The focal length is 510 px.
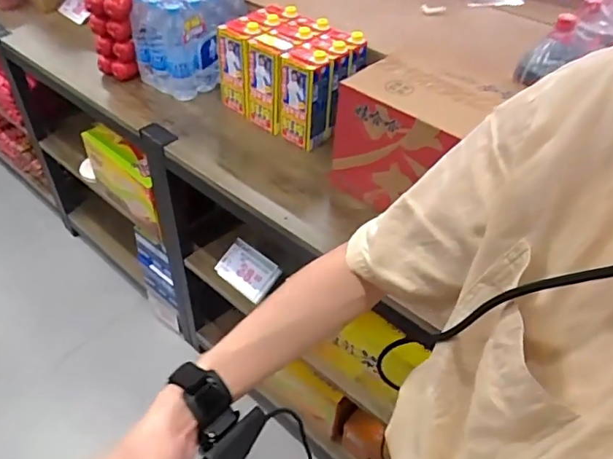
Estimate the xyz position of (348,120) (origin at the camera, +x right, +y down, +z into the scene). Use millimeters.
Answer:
(78, -205, 970)

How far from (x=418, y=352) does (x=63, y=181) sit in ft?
5.67

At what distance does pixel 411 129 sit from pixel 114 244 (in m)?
1.47

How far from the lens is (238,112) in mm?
1292

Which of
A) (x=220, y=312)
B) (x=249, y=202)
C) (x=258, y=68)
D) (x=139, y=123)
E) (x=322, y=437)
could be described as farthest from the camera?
(x=220, y=312)

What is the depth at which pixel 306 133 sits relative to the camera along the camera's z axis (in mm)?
1140

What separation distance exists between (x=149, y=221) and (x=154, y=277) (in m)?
0.36

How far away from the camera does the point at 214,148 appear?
118.5 centimetres

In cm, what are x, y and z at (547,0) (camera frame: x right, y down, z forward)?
(63.4, -60.5, 139.0)

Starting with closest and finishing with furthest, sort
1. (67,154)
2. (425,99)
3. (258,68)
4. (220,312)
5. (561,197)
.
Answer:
(561,197), (425,99), (258,68), (220,312), (67,154)

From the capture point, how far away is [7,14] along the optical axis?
1.83 meters

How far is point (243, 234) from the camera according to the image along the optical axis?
4.761 ft

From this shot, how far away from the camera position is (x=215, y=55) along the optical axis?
1.36m

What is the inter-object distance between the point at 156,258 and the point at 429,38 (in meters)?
1.06

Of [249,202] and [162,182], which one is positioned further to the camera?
[162,182]

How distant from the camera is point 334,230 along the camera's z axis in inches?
39.28

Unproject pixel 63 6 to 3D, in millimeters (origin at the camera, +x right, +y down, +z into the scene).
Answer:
(-887, -818, 1825)

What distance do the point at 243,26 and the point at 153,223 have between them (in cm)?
61.4

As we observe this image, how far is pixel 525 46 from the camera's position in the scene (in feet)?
4.63

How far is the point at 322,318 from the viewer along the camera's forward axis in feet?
1.54

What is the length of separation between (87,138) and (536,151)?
1.50 metres

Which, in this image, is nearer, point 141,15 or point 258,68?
point 258,68
